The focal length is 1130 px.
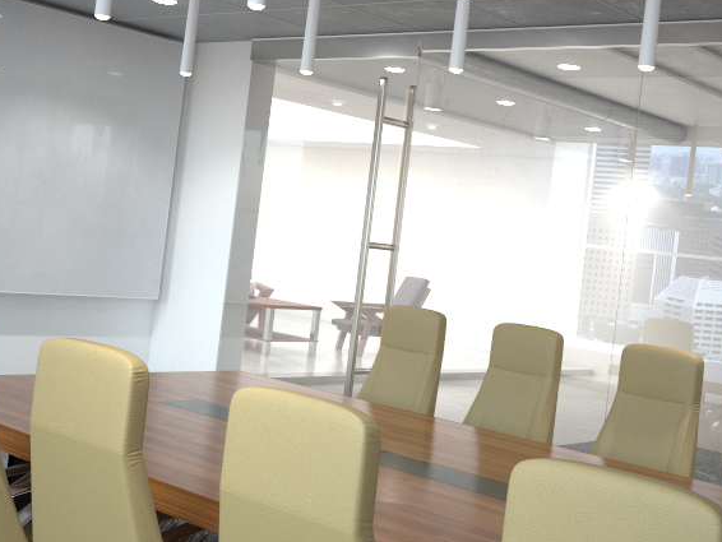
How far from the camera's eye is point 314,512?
2539mm

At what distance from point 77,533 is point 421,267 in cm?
598

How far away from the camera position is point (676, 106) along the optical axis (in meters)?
7.64

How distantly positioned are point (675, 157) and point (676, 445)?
2.68 m

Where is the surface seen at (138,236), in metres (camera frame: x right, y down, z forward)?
(-2.09, -0.33, 10.67)

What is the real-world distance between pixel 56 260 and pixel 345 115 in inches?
113

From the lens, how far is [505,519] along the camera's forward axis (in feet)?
7.27

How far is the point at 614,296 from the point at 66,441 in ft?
17.7

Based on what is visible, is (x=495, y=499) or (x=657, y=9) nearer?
(x=495, y=499)

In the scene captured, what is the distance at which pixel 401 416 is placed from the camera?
5.86 meters

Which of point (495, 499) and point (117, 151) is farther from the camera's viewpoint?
point (117, 151)

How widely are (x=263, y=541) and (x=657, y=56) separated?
596 cm

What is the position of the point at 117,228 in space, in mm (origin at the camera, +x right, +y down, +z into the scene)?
(-2247, -392, 10482)

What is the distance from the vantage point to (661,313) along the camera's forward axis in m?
7.65

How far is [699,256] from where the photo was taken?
24.6ft

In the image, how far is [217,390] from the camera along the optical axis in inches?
236

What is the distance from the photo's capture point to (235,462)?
2.71m

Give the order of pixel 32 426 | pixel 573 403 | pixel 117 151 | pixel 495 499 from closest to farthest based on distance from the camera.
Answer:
pixel 32 426, pixel 495 499, pixel 573 403, pixel 117 151

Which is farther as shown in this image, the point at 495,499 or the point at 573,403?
the point at 573,403

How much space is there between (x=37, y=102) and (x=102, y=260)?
1.58 m

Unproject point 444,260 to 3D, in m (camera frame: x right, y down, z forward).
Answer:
(0.65, -0.08, 8.86)

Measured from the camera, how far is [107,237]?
10.4 meters

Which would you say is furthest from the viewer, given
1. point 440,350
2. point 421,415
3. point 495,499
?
point 440,350
